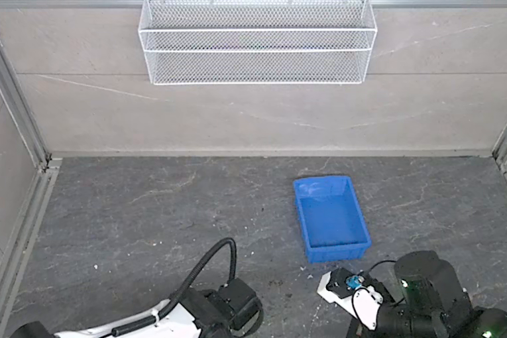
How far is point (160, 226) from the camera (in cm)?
109.3
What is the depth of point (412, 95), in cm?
114.1
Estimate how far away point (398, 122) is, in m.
1.202
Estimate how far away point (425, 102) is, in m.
1.152
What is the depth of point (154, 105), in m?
1.160
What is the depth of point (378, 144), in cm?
126.6
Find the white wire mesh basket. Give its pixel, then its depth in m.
(328, 43), 0.905 m
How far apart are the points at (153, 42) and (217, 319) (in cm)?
54.9
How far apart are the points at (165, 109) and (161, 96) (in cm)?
3.6
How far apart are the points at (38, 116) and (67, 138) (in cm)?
8.6
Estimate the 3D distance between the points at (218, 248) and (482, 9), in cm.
73.6
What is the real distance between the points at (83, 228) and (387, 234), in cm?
68.4
